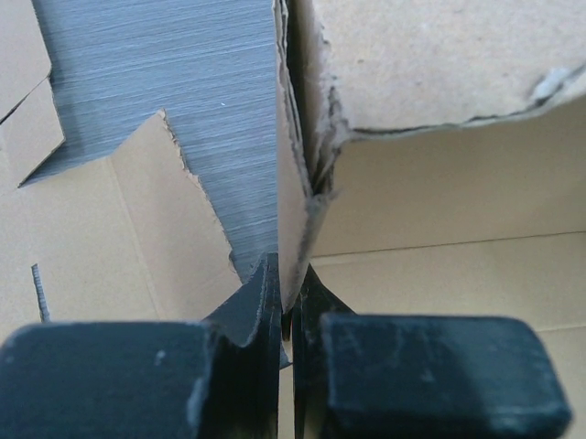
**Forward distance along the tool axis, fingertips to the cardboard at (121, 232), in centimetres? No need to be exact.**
7cm

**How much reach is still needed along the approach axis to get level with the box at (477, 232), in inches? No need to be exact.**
2in

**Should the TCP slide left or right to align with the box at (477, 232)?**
right

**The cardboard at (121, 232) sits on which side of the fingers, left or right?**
left

